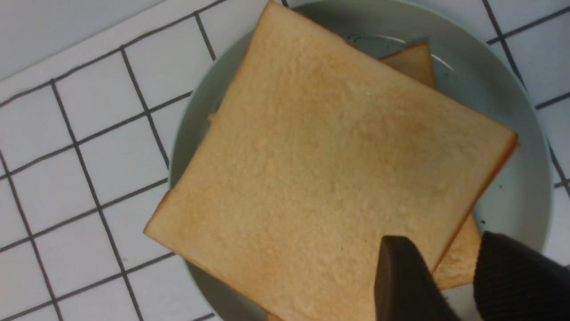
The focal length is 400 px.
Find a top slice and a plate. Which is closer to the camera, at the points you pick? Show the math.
Top slice: pixel (345, 158), depth: about 16.4 cm
Plate: pixel (380, 26), depth: about 20.6 cm
Comparison: 16.4 < 20.6
Closer to the camera: top slice
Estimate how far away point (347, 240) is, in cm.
16.4
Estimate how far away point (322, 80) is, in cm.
16.6
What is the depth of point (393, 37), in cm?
20.9
